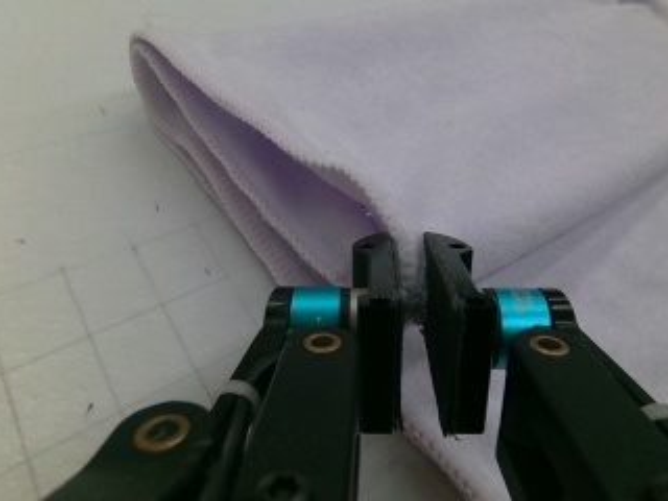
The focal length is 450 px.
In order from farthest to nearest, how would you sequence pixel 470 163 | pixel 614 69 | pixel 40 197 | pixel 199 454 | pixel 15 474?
pixel 614 69
pixel 470 163
pixel 40 197
pixel 15 474
pixel 199 454

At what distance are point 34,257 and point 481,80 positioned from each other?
7.96 inches

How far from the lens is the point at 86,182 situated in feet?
0.521

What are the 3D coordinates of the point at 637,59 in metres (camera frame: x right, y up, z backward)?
(0.195, 0.123, -0.277)

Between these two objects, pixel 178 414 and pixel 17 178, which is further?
pixel 17 178

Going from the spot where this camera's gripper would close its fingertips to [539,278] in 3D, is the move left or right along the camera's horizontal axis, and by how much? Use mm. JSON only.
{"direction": "right", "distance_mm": 59}

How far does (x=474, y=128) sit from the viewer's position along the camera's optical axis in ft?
0.652

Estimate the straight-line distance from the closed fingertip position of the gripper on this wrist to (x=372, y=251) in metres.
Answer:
0.019

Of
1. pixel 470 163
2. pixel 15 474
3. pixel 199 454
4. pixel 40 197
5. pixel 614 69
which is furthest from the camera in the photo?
pixel 614 69

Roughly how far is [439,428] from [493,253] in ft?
0.247

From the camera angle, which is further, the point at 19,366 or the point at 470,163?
the point at 470,163

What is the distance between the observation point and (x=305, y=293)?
0.085m

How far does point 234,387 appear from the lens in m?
0.068

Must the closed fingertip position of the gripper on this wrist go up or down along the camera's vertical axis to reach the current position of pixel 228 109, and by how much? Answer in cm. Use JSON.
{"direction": "up", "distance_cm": 5.1}

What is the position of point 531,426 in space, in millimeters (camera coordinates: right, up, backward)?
(29, -26, -64)

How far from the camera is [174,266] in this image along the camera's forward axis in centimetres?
14.3

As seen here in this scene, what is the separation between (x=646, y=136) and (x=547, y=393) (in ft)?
0.711

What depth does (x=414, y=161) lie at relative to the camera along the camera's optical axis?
176mm

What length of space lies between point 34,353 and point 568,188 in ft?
0.622

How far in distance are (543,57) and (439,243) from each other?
0.207m

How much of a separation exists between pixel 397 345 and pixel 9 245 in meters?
0.124

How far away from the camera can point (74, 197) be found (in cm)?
15.4

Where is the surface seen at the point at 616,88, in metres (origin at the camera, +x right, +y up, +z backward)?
(0.162, 0.093, -0.247)

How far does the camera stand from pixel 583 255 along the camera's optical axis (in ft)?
0.563

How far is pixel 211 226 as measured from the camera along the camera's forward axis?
0.154 metres

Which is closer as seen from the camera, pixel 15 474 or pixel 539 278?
pixel 15 474

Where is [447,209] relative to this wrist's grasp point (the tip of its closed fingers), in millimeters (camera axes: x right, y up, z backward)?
(24, 22, -50)
